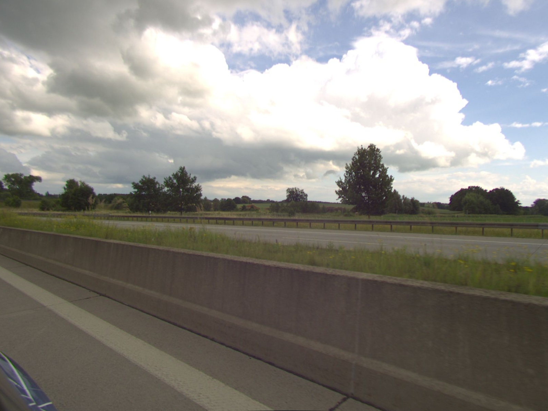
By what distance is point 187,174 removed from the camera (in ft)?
202

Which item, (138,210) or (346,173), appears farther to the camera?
(138,210)

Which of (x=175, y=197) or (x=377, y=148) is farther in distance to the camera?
(x=175, y=197)

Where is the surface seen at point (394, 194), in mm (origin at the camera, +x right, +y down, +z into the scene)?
(12814, -1111, 35563)

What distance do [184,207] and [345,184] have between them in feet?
109

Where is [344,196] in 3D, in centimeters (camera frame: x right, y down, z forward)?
(775, -97, 3682)

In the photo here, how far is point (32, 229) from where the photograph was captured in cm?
1080

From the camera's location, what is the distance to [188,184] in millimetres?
61036

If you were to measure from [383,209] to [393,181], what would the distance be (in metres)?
3.43

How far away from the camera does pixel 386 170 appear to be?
119 feet

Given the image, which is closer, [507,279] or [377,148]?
[507,279]

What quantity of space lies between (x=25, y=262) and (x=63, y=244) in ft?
9.66

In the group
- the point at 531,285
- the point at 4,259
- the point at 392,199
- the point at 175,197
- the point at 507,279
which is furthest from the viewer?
the point at 175,197

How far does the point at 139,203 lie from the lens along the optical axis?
230 feet

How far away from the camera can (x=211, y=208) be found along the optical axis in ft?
25.2

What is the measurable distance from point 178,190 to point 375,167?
36.7 metres

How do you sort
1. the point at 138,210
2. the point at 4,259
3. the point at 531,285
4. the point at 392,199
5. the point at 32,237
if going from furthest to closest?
the point at 138,210 > the point at 392,199 > the point at 4,259 > the point at 32,237 > the point at 531,285

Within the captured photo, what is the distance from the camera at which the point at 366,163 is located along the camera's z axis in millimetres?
36878

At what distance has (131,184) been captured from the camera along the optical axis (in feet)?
227

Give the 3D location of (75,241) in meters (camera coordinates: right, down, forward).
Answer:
(-4.16, 0.73, 7.37)

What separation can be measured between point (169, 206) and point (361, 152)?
1495 inches

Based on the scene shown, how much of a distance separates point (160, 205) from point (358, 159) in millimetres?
37564

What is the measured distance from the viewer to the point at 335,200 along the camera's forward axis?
39.0 metres
